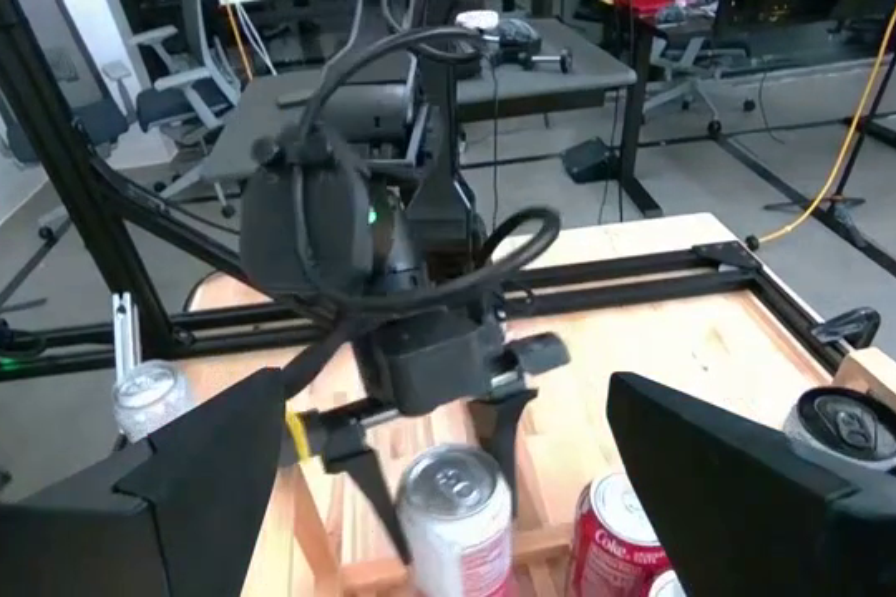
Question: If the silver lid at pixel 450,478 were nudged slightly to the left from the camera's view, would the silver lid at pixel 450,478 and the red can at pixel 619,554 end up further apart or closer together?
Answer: further apart

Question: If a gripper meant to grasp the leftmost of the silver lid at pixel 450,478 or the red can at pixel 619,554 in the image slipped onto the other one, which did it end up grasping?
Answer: the red can

